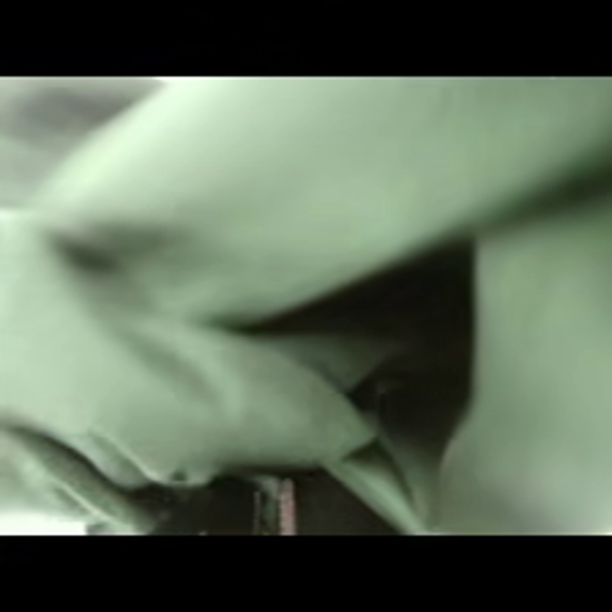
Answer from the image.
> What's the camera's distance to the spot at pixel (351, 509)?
14.3 centimeters
